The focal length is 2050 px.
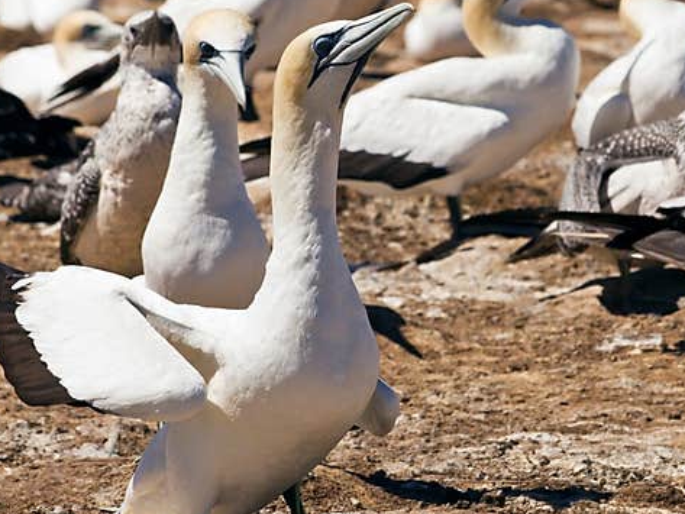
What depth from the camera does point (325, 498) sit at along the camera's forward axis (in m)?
7.01

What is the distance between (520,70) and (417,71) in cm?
58

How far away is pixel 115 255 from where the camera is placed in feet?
29.2

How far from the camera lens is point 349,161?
10.7m

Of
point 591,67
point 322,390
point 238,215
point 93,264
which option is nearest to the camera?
point 322,390

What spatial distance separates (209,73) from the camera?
7.03m

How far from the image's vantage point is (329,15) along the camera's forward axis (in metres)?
13.9

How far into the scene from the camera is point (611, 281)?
33.0ft

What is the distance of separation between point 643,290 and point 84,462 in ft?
11.5

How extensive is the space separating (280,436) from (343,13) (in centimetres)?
1066

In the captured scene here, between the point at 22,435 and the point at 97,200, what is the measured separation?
1.36 m

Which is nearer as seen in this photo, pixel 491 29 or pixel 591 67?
pixel 491 29

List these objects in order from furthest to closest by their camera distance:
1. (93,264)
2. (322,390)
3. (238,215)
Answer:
(93,264)
(238,215)
(322,390)

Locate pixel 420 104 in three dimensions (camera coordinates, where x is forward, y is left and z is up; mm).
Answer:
(10801, -411, 799)

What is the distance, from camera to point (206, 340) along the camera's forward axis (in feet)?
18.6

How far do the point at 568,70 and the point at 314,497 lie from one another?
446 centimetres

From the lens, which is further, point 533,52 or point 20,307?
point 533,52

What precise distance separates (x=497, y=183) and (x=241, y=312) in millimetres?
6714

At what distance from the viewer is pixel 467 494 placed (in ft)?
23.2

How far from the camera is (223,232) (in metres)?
6.80

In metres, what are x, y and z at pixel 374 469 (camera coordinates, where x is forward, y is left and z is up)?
(7.46, -0.12, -0.78)

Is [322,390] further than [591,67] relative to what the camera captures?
No

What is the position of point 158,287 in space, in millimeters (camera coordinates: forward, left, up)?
(6907, 620, -102)
